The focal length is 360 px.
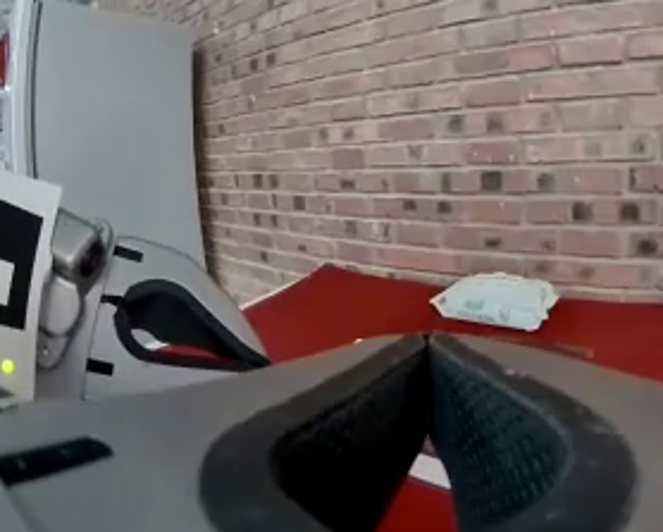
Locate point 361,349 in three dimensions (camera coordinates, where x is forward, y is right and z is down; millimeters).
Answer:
(110, 8, 25)

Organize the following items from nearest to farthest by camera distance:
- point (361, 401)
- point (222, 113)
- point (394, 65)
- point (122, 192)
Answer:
point (361, 401), point (394, 65), point (122, 192), point (222, 113)

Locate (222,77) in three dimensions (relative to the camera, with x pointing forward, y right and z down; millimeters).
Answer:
(1095, -385, -593)

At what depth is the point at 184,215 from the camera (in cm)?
119.5

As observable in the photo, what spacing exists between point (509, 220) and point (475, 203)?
0.08 metres

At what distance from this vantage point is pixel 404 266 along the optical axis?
0.83 m

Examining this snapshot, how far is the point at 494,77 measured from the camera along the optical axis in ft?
1.83

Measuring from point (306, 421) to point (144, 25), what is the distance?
1264 millimetres

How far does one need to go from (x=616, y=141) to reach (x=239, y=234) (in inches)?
43.46

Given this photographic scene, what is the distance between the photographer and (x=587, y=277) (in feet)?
1.86

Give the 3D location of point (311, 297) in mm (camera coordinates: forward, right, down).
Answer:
(800, -43, 66)

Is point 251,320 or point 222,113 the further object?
point 222,113

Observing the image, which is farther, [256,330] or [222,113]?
[222,113]

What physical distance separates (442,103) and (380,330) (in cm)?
45.3

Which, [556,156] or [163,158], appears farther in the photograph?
[163,158]

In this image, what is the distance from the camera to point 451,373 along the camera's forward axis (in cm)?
10.3

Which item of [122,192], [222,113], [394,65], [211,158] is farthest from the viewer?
[211,158]

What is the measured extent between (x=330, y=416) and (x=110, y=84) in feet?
3.86

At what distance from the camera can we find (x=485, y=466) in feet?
0.30

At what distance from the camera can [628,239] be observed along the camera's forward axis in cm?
49.8

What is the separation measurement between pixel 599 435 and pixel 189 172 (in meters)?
1.28

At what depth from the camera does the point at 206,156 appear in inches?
49.55

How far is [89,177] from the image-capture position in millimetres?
946
